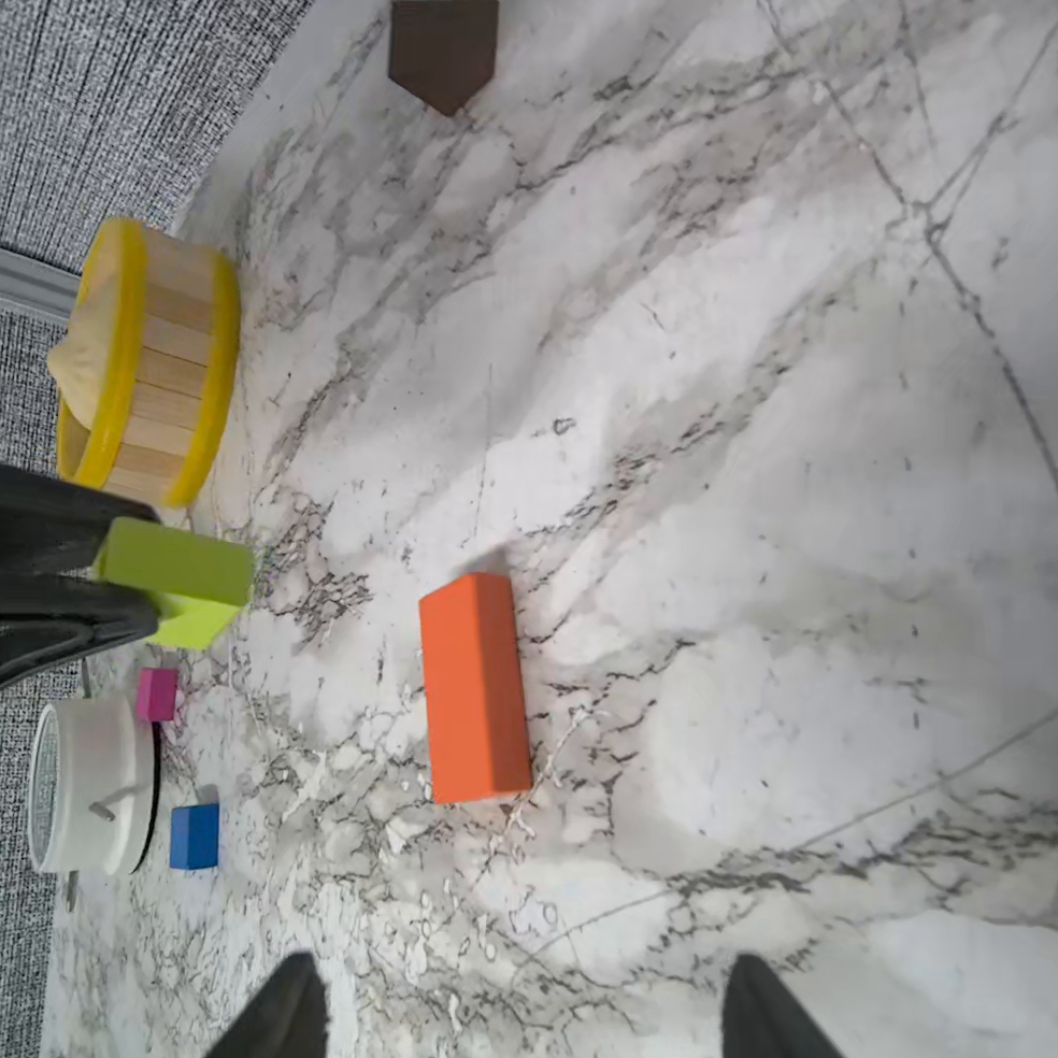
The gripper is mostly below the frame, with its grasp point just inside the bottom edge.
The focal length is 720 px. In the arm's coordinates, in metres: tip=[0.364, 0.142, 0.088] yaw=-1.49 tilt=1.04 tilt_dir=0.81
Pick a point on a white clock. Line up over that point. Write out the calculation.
White clock: pixel (94, 786)
Spot straight below the gripper: (799, 919)
Offset right in the image: about -0.435 m
Offset up in the image: about 0.019 m
Image right, in the arm's axes = (cos(yaw), sin(yaw)) = (cos(-1.49), sin(-1.49)) = (0.081, -0.997)
Image up, in the arm's axes = (-sin(yaw), cos(yaw)) = (0.997, 0.081)
Move = offset right * image right + offset up * image up = -0.435 * (0.081, -0.997) + 0.019 * (0.997, 0.081) = (-0.016, 0.435) m
Target = tip + move = (0.364, 0.142) + (-0.016, 0.435) = (0.348, 0.577) m
Distance to move = sqrt((-0.016)^2 + 0.435^2) = 0.435 m
Lined up already (within 0.02 m)? 0.435 >= 0.02, so no
